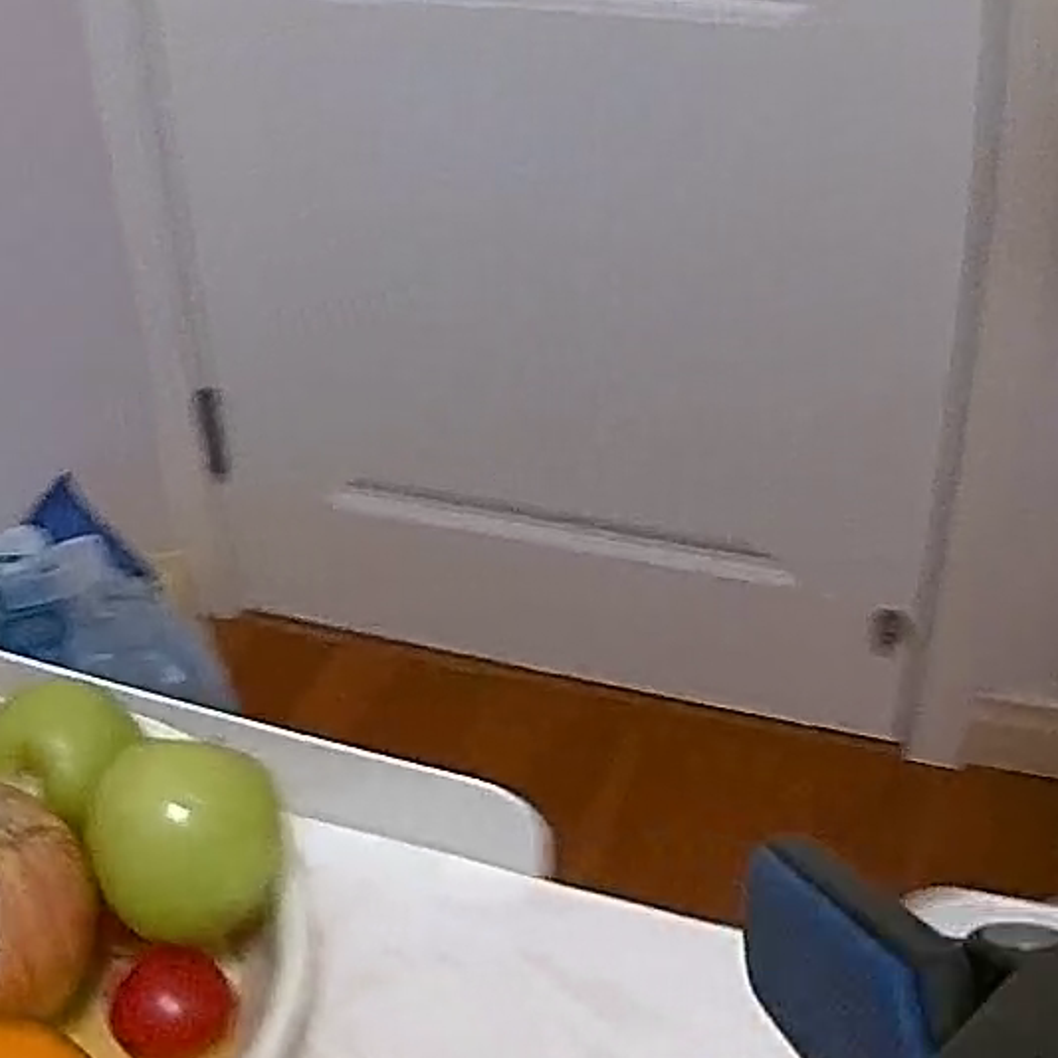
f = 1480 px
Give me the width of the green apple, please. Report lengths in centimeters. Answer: About 5.2 centimeters.
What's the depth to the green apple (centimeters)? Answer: About 36.6 centimeters.
